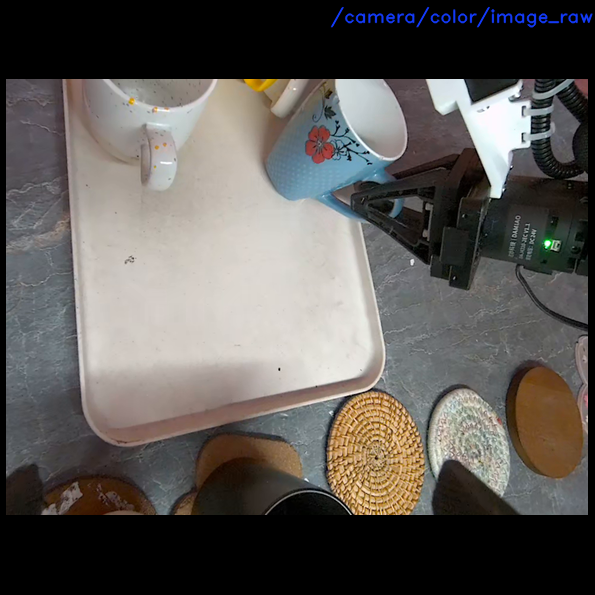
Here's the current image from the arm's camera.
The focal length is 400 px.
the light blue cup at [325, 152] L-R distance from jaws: Right: 7 centimeters
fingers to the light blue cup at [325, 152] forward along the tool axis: 25 centimeters
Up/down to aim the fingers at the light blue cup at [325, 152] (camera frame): Up
